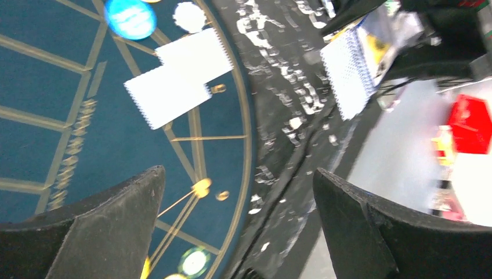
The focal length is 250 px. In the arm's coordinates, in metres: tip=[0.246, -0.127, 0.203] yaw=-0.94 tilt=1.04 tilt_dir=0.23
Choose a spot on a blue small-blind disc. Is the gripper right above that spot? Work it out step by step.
Blue small-blind disc: at (130, 15)
Going straight down, the gripper lands at: (156, 161)
Error right in the picture ≈ -0.034 m
Error up in the picture ≈ 0.166 m
Picture right, in the arm's axes = (cos(yaw), sin(yaw)) = (cos(-0.94), sin(-0.94)) = (0.590, -0.808)
Picture up, in the arm's axes = (-sin(yaw), cos(yaw)) = (0.808, 0.590)
Move = error right × picture right + error up × picture up = -0.034 × (0.590, -0.808) + 0.166 × (0.808, 0.590) = (0.114, 0.125) m
Target = tip + move = (0.246, -0.127) + (0.114, 0.125) = (0.360, -0.002) m
Distance to move = √(0.114² + 0.125²) = 0.169 m
Lined up (within 0.02 m)? 0.169 ≥ 0.02, so no
